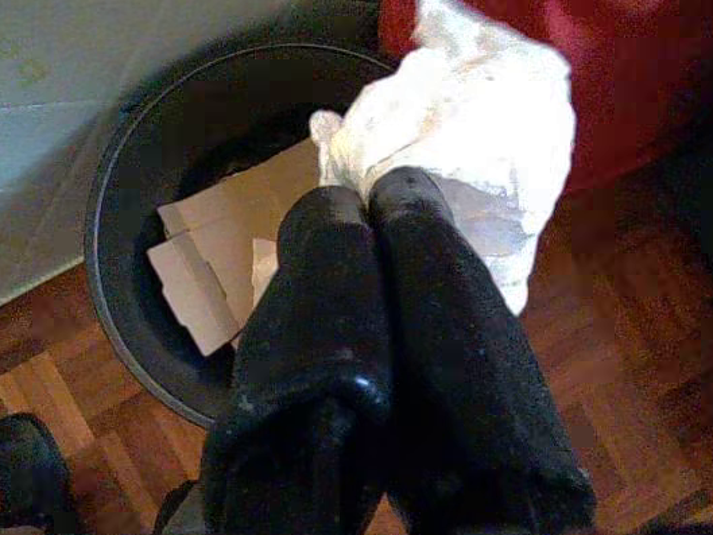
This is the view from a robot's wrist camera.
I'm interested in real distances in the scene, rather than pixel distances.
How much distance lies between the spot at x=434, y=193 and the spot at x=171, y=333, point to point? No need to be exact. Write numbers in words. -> Fifteen inches.
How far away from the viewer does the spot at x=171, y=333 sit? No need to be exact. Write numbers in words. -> Seventeen inches.
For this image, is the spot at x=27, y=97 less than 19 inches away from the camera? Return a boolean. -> True
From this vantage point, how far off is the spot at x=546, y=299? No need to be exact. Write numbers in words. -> Twenty-seven inches.
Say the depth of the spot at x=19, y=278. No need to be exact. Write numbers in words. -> Twenty-three inches.
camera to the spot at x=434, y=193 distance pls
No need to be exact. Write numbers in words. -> Three inches.
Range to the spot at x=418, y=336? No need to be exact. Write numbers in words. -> Two inches.
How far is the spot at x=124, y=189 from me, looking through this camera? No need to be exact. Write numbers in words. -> Fifteen inches.
